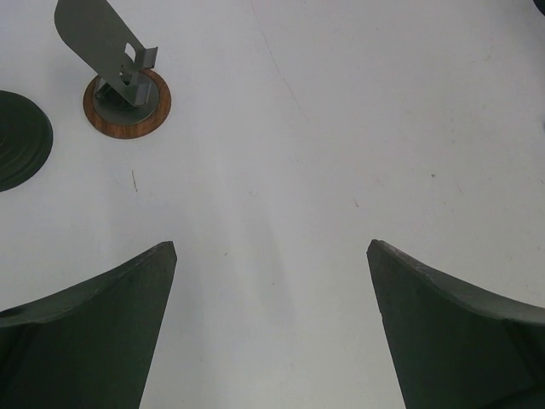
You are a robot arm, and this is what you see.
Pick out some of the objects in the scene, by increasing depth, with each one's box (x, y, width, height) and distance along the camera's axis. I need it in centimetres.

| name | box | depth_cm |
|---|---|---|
| gray metal bracket stand | [54, 0, 105, 125] | 26.8 |
| dark green round object | [0, 91, 53, 101] | 33.7 |

